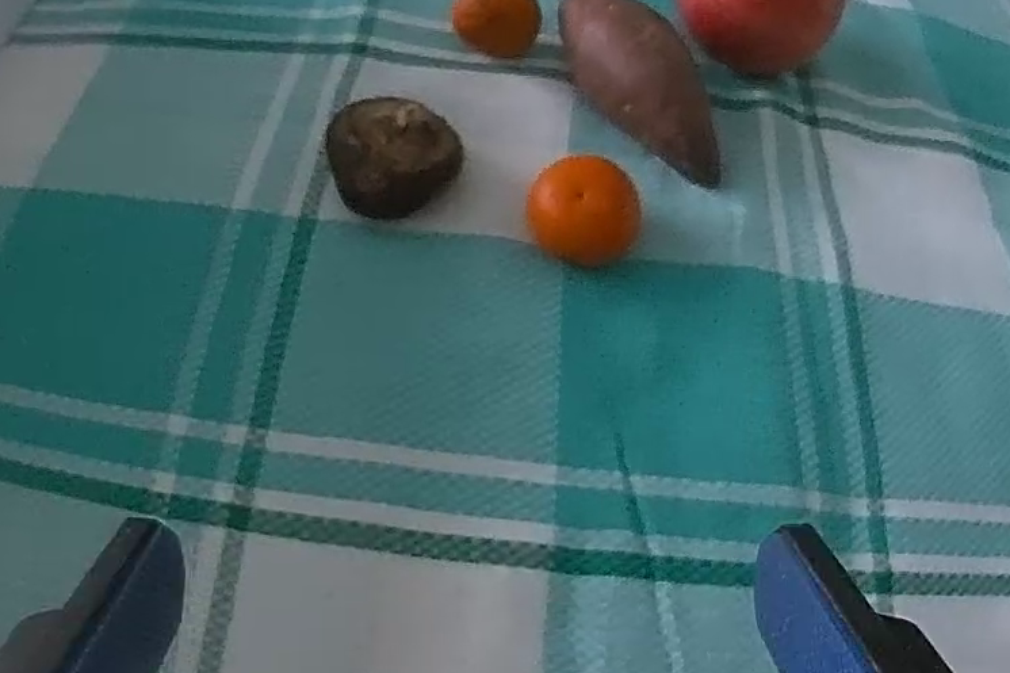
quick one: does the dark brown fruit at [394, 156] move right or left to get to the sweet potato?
right
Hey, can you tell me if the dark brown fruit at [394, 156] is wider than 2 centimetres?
yes
